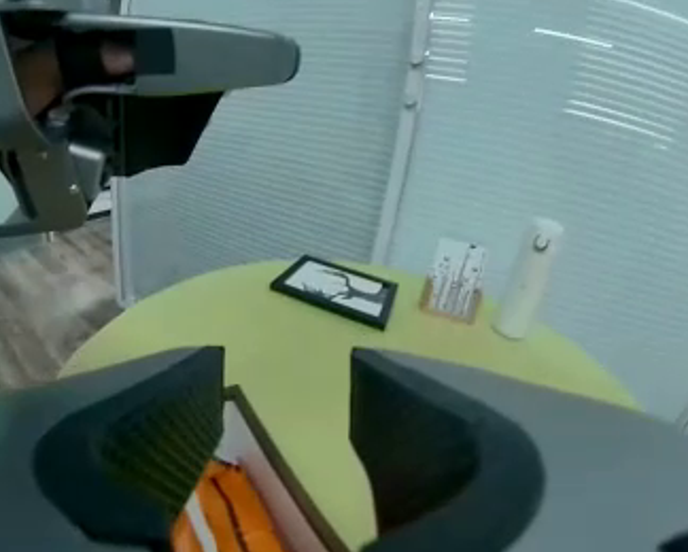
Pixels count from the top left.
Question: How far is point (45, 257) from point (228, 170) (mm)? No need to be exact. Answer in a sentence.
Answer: The vector from point (45, 257) to point (228, 170) has a length of 1393 mm.

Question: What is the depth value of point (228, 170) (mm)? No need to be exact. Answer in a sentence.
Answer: The distance from the camera to point (228, 170) comes out to 799 mm.

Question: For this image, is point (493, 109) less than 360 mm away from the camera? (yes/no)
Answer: No

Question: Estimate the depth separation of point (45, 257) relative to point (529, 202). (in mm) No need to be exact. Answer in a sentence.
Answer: Behind point (529, 202), at a greater camera distance, sits point (45, 257), by 650 mm.

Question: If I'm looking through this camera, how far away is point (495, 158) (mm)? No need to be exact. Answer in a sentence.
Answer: The distance between the lens and point (495, 158) is 626 mm.

